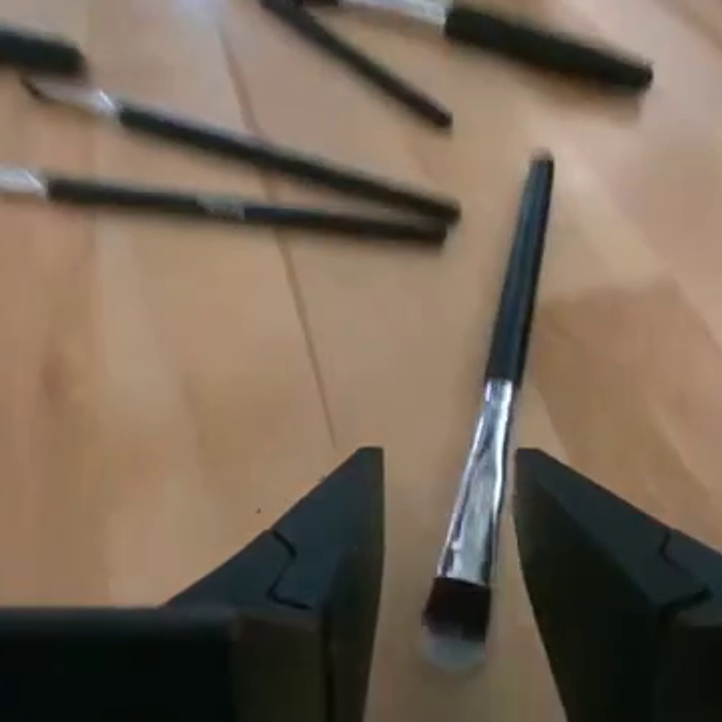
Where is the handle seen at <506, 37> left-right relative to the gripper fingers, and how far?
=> Right by 27 mm.
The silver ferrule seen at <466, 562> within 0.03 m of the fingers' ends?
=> Yes.
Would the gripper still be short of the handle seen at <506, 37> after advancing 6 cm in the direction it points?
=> Yes.
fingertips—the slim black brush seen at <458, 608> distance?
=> Roughly 21 mm.
